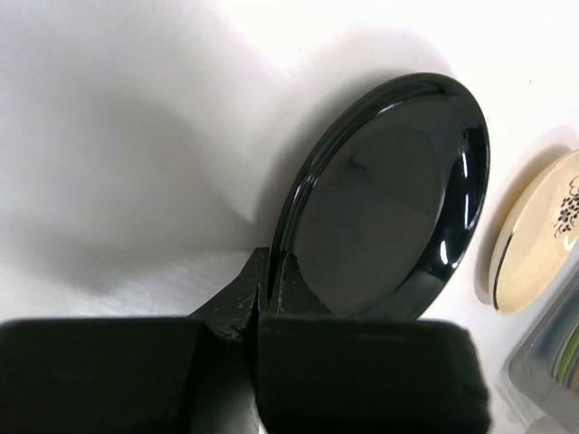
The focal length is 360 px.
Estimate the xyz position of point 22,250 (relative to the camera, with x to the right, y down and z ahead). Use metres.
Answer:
(-0.081, 0.009, 0.107)

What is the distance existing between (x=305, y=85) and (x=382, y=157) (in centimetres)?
5.1

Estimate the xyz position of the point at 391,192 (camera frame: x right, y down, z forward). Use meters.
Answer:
(0.052, -0.014, 0.180)

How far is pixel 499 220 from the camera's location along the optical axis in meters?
0.273

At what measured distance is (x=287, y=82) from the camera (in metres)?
0.134

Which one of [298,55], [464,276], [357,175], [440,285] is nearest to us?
[298,55]

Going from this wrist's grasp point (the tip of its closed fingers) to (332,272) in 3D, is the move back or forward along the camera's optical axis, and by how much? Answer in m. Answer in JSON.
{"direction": "forward", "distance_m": 0.030}

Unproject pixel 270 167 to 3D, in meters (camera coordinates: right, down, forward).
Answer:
(-0.008, -0.021, 0.144)

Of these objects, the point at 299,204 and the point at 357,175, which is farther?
the point at 357,175

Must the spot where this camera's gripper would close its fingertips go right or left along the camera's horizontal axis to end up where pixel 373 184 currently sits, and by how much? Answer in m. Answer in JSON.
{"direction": "right", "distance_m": 0.046}

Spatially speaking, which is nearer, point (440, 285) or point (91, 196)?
point (91, 196)

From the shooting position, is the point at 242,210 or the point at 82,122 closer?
the point at 82,122

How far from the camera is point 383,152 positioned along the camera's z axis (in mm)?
164

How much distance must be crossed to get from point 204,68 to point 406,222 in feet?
0.445

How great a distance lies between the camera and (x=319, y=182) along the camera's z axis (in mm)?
148

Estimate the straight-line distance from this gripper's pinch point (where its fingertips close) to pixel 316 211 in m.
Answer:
0.028

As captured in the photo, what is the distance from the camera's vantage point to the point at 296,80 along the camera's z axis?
5.35 inches

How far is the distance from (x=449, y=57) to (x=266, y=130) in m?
0.109

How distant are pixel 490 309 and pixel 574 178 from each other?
139mm

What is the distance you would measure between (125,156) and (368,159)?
0.329 feet

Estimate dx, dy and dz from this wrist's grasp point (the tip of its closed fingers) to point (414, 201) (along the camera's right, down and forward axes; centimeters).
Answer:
(7.5, -2.7, 4.6)

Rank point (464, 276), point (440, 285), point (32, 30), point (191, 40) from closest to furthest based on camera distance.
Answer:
point (32, 30) < point (191, 40) < point (440, 285) < point (464, 276)

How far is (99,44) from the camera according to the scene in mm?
99

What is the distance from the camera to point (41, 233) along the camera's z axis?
10.8cm

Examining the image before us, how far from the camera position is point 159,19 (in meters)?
0.104

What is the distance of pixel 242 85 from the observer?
0.411ft

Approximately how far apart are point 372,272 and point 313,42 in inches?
4.84
